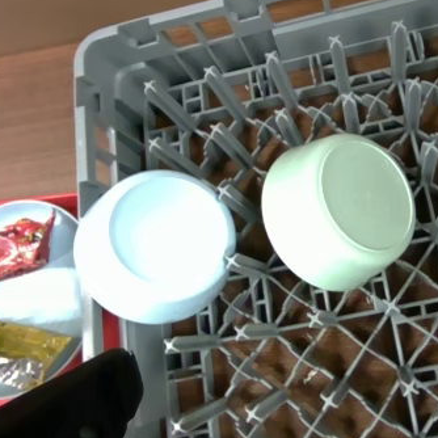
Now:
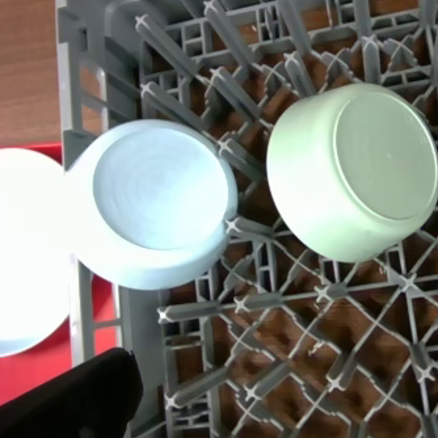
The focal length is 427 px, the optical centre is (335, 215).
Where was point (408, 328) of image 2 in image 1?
[395, 352]
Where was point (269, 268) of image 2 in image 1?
[265, 301]
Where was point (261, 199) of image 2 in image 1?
[257, 239]
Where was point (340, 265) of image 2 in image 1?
[330, 295]
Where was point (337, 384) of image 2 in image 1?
[331, 402]
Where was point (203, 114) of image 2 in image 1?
[202, 164]
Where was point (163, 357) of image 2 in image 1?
[166, 390]
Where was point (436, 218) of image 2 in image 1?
[415, 250]
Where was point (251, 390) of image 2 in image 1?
[251, 411]
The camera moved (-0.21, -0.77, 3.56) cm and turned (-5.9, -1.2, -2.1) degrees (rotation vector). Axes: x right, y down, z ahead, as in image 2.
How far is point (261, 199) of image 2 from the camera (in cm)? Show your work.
Match in image 1: (257, 239)
Lens distortion: small
With the camera's turn undone = (257, 239) rotated by (5.9, 1.2, 2.1) degrees = (266, 192)
Parallax in y = 192 - 199 = -7 px, too small to triangulate
Depth ≈ 35.3 cm
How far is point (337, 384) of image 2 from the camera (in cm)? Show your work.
Match in image 1: (331, 402)
Lens distortion: small
With the camera's turn undone = (331, 402) rotated by (5.9, 1.2, 2.1) degrees = (334, 352)
Parallax in y = 352 - 384 = -32 px
Pixels from centre = 352 - 215 = 137 px
Depth = (focal length · move down - pixels from centre · move ahead) / parallax = (427 · (-0.77) - 137 · 3.56) / (-32) = (-328.79 - 487.72) / (-32) = -816.51 / (-32) = 25.5 cm
